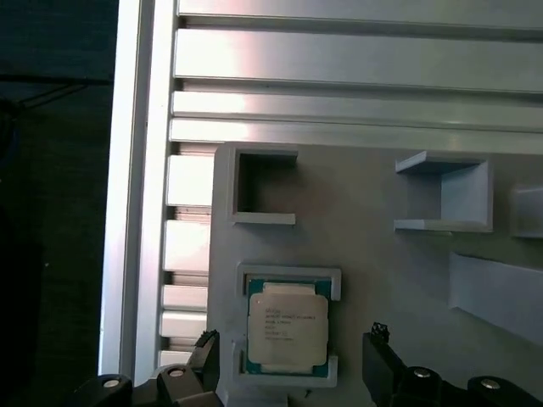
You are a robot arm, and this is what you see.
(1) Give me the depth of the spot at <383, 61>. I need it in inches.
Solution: About 8.1 inches.
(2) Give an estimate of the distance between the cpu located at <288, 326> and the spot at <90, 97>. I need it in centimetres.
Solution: About 113.6 centimetres.
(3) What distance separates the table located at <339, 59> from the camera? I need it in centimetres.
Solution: About 20.5 centimetres.
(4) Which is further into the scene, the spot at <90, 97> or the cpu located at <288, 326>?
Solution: The spot at <90, 97>.
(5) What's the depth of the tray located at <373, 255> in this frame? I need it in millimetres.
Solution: About 195 millimetres.
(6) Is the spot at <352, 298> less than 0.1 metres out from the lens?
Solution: No.
